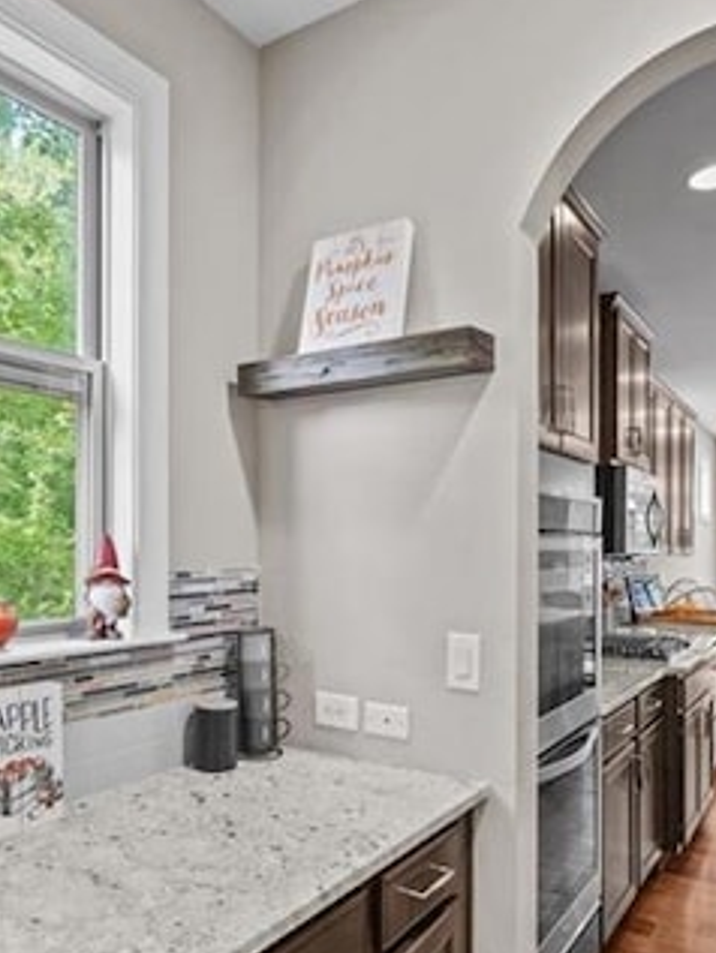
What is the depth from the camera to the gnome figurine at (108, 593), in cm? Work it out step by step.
Opposite edges: (104, 533), (110, 640)
Real span parallel to the image plane: about 23.4 cm
Span in the image = sqrt((110 - 104)^2 + (640 - 533)^2) = 107 px
Focal length: about 790 px
Depth = focal length * real span / span in the image = 790 * 23.4 / 107 = 172.8 cm
